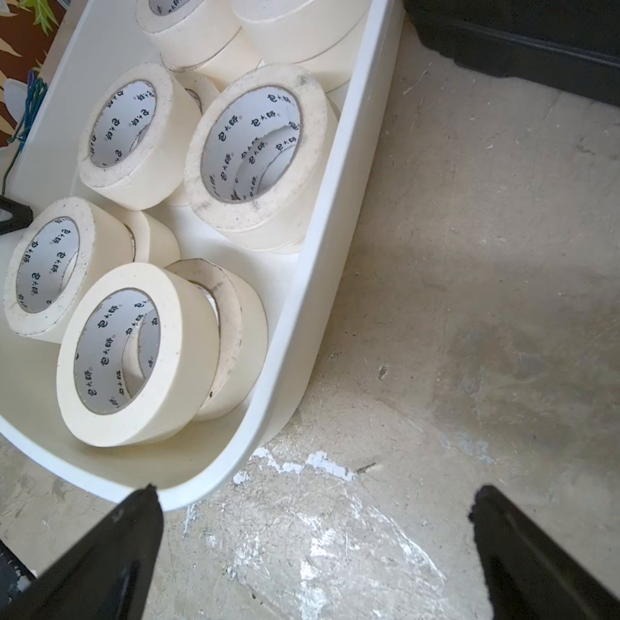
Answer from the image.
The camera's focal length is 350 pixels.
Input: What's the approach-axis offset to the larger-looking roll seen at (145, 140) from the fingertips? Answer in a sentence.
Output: The remaining forward travel before the fingers are even with the larger-looking roll seen at (145, 140) is 24.0cm.
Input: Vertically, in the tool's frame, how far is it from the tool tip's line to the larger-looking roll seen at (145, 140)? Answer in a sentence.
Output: Relative to where the jaws point in the wrist view, the larger-looking roll seen at (145, 140) is 7.6cm up.
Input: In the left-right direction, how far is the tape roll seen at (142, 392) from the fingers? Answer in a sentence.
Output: To line the gripper up with the tape roll seen at (142, 392), it needs to move 10.6cm to the left.
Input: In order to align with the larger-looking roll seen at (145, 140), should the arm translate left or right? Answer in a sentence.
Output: To grasp the larger-looking roll seen at (145, 140), the jaws have to slide left.
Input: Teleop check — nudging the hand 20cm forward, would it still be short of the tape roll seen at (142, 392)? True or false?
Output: False.
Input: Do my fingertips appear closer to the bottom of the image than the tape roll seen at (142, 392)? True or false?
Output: True.
